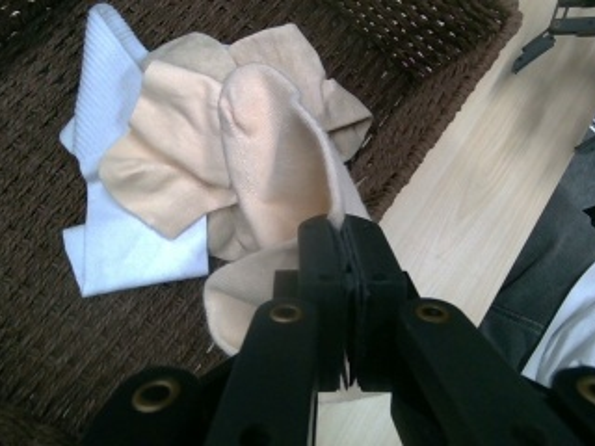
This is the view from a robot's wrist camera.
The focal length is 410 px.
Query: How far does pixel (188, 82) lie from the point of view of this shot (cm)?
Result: Approximately 25.1 cm.
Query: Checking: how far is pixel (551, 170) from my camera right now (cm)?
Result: I'd say 40.1 cm.
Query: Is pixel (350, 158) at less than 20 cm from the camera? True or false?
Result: false
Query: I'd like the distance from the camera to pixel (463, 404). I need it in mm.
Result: Maybe 53 mm.
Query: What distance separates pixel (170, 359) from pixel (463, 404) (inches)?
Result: About 10.4 in.
